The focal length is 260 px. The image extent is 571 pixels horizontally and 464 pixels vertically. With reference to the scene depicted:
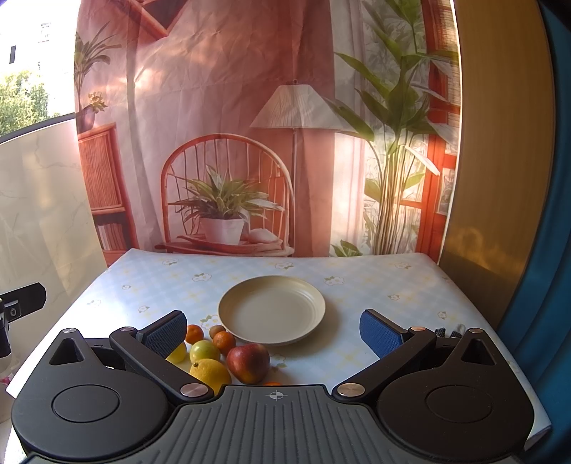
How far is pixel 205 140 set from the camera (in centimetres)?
67.7

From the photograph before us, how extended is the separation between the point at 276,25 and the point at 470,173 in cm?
68.3

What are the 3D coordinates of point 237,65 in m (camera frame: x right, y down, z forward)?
(-0.095, -0.481, 0.572)

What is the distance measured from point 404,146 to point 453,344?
0.713 metres

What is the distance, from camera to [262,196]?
741 millimetres

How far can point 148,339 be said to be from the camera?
0.096 meters

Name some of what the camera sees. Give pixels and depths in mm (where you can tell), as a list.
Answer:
- cream plate (272, 309): 505 mm
- wooden panel (500, 178)
- brown kiwi (217, 330): 428 mm
- printed backdrop (228, 125): 652 mm
- green-yellow fruit (204, 351): 364 mm
- red apple (249, 362): 327 mm

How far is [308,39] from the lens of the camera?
1.717 feet

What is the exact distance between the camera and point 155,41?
1.753 feet

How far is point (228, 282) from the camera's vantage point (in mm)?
601

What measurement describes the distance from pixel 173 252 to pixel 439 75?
39.57 inches

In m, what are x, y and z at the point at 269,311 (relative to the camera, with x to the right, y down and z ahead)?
(-0.007, 0.116, 0.500)

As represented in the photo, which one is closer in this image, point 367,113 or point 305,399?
point 305,399

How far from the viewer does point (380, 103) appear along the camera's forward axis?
1.944 ft

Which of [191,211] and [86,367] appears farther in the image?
[191,211]

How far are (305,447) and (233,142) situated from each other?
72.3 centimetres

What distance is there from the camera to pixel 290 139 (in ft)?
2.172

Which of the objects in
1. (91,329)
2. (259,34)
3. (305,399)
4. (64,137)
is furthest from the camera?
(64,137)
